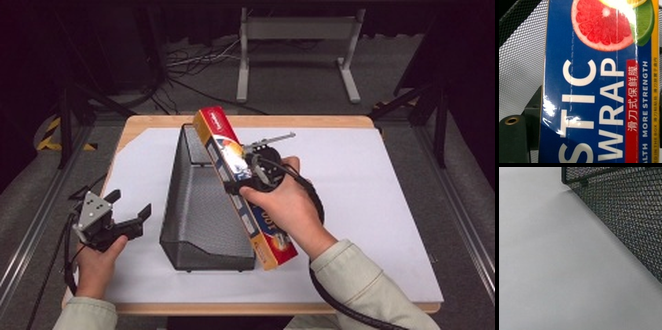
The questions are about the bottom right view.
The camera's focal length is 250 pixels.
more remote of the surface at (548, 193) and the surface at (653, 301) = the surface at (548, 193)
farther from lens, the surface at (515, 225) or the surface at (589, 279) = the surface at (515, 225)
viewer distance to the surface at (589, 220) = 0.279 meters
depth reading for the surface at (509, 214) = 0.280 meters
